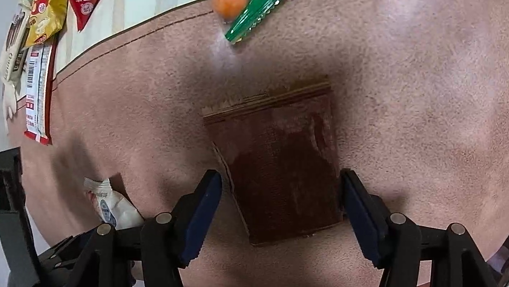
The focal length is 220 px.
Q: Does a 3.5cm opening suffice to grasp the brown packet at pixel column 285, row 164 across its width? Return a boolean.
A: False
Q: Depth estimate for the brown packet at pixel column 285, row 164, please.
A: 11.1cm
